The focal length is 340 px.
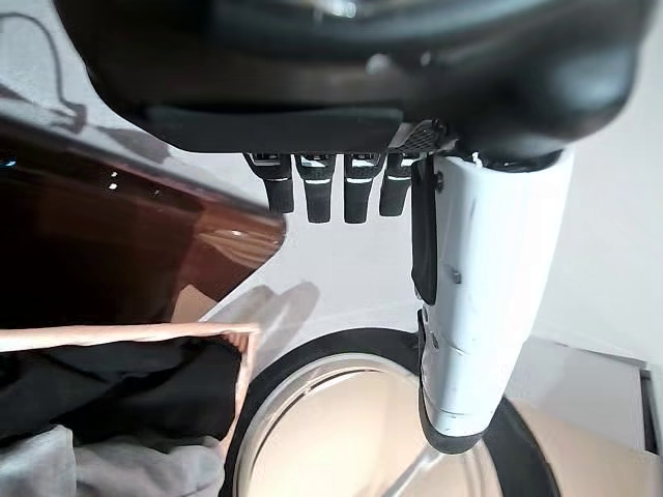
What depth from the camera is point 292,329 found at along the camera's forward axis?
2.755 ft

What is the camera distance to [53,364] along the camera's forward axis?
0.185m

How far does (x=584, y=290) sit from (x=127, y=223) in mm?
1403

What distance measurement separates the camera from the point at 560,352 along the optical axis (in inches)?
46.74

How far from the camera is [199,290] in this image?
1.203ft

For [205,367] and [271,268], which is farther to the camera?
[271,268]

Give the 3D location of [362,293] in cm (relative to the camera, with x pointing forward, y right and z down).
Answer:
(100.3, 6.9, 14.9)

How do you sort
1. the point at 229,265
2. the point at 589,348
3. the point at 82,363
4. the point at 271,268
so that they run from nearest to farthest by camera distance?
the point at 82,363, the point at 229,265, the point at 271,268, the point at 589,348

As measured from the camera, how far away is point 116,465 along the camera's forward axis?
213mm

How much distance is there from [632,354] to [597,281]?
10.30 inches

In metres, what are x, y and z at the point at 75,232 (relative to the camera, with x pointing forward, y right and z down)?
(0.260, -0.207, -0.009)

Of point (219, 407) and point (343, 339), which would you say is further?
point (343, 339)

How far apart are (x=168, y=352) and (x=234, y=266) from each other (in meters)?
0.130

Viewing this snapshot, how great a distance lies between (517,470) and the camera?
0.334 metres

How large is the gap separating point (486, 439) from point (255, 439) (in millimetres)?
268

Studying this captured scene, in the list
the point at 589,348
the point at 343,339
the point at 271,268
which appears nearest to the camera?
the point at 343,339

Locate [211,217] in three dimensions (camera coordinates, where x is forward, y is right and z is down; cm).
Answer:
(30.2, -11.6, -2.4)

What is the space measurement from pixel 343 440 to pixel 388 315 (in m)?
0.658

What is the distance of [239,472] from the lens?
0.359 m

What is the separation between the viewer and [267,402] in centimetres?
41.8

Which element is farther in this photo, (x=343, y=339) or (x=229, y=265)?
(x=343, y=339)

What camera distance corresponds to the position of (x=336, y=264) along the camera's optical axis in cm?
90.0

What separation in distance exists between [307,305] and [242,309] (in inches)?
7.26
